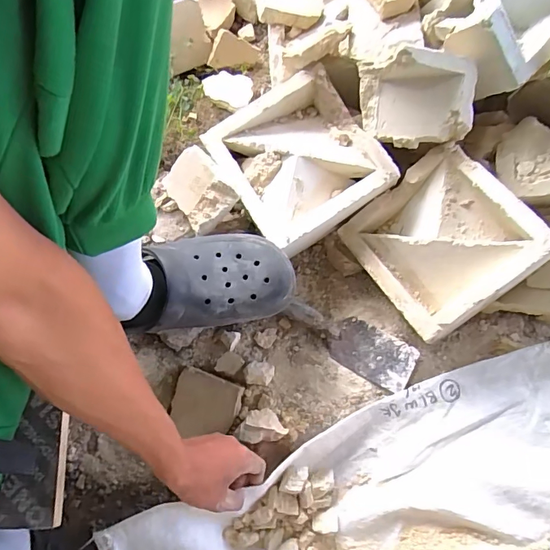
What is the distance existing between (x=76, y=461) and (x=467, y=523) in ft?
1.661

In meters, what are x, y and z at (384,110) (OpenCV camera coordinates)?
(0.144, -0.217, 0.567)

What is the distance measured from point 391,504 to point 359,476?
49mm

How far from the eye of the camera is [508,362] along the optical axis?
1.957 ft

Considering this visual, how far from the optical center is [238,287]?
19.95 inches

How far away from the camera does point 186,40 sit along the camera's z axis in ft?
2.222

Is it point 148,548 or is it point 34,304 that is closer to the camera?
point 34,304

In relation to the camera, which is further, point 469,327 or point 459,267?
point 469,327

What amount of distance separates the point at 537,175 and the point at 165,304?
50.5 centimetres

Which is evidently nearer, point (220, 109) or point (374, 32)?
point (374, 32)

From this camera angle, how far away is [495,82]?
549 mm

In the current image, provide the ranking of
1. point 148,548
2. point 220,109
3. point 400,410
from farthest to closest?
1. point 220,109
2. point 400,410
3. point 148,548

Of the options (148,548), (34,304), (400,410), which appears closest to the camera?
(34,304)

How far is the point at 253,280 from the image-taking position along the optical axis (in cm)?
51.1

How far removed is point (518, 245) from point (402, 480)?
33.1 cm

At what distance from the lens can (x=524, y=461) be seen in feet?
1.852

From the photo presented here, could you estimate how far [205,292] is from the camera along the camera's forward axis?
19.48 inches

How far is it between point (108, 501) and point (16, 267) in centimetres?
43.0

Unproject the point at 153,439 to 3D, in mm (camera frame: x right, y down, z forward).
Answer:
(-108, 147, 384)

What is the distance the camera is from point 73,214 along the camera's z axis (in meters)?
0.319

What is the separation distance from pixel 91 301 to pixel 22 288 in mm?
47

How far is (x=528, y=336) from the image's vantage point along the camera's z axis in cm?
63.1

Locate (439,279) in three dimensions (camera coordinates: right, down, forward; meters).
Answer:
(0.221, 0.006, 0.578)
